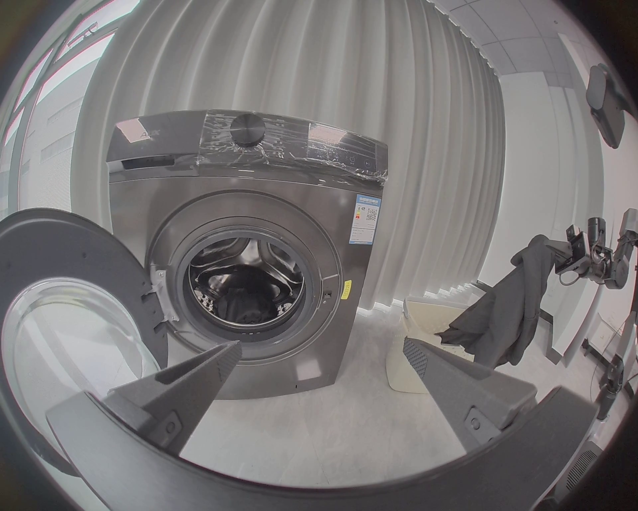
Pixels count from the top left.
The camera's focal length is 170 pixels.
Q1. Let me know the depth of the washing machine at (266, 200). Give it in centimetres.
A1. ~30.0 cm

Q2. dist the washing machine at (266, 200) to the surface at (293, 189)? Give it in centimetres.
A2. ~5.3 cm

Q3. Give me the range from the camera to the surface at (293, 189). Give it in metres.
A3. ~0.303 m

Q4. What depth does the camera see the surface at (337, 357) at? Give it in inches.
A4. ~20.5 in

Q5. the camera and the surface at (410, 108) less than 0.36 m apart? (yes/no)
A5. no

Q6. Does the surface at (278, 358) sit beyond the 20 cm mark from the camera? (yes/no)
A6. yes

